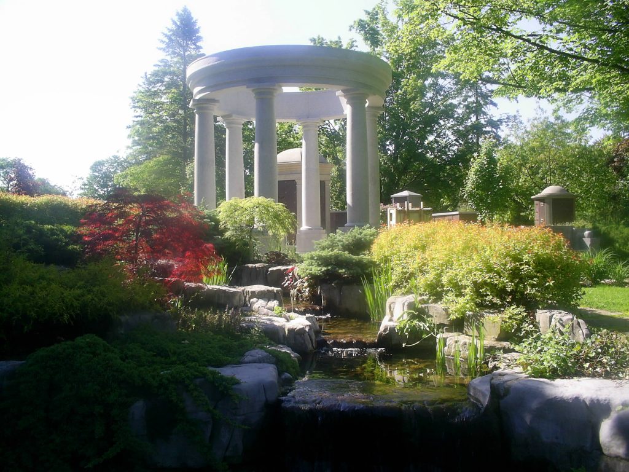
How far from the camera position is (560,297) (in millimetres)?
8602

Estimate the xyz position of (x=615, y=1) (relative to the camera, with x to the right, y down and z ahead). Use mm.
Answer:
(6703, -5213, 11703)

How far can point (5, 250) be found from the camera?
8.27 m

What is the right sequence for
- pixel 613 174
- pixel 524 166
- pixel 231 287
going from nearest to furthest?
pixel 231 287
pixel 613 174
pixel 524 166

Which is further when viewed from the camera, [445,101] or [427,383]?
[445,101]

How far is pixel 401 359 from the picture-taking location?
862 centimetres

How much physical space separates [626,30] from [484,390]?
9750 millimetres

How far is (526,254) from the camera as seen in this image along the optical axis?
850 centimetres

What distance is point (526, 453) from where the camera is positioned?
18.1 feet

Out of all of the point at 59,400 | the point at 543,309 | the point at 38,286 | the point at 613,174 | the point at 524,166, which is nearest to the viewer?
the point at 59,400

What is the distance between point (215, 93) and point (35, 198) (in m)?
6.55

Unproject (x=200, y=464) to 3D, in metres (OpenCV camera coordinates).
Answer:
(-1.20, 2.40, 5.52)

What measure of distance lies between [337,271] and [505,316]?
17.0 feet

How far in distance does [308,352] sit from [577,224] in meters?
17.0

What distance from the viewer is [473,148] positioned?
3306cm

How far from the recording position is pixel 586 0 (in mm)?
11367

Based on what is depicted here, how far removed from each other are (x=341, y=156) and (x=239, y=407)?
29359 millimetres

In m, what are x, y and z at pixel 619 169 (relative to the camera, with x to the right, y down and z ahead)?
(16.11, -3.49, 27.80)

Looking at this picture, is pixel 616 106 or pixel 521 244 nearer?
pixel 521 244

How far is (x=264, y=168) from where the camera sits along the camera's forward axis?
664 inches

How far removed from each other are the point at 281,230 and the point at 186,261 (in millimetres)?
6760

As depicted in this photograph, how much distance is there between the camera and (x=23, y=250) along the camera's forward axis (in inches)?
400

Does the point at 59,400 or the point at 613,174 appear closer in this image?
the point at 59,400
